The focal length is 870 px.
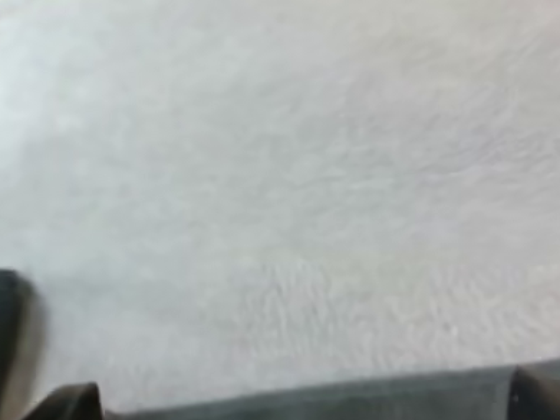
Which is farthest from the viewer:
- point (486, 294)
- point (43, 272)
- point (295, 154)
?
point (43, 272)

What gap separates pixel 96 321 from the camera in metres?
0.462

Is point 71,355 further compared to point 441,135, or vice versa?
point 71,355

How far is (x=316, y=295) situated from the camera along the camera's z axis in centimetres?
36.9

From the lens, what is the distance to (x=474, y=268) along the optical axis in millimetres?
325

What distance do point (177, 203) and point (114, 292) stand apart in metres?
0.059

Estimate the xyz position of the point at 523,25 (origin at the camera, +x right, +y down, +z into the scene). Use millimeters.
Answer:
(94, -72, 350)

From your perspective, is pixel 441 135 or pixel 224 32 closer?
pixel 441 135

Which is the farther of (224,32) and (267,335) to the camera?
(224,32)

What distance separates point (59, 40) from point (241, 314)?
0.293 meters

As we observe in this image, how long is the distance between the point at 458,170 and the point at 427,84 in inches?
1.82

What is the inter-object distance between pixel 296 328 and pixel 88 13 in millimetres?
311

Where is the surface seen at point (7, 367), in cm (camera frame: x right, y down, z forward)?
(-15.8, 9.1, 50.2)

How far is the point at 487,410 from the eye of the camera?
30.1 cm

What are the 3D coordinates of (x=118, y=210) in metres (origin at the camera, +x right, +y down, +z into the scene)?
(-0.090, 0.000, 0.486)

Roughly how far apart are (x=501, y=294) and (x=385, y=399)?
59 mm

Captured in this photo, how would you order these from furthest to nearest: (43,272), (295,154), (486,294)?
(43,272) → (295,154) → (486,294)

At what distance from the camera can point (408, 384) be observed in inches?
12.78

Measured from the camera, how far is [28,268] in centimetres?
52.6

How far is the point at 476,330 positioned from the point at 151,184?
0.719 ft

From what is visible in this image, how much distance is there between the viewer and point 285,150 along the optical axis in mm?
414

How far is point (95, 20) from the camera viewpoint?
57.6cm

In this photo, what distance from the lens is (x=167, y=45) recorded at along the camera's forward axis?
51.1cm
